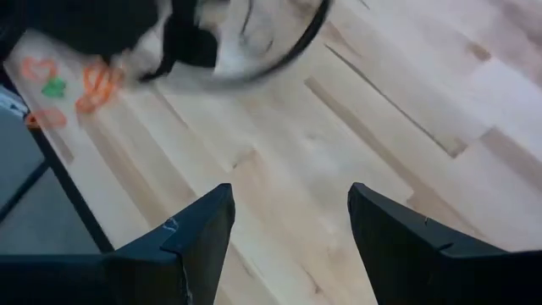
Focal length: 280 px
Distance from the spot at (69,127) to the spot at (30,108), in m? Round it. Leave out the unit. 0.09
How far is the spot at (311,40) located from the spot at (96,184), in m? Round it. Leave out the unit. 0.34
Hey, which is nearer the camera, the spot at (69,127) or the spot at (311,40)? spot at (311,40)
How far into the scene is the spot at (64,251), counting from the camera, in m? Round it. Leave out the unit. 1.50
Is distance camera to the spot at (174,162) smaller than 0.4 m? Yep
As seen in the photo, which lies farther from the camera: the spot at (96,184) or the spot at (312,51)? spot at (96,184)
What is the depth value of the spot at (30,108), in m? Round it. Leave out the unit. 0.43
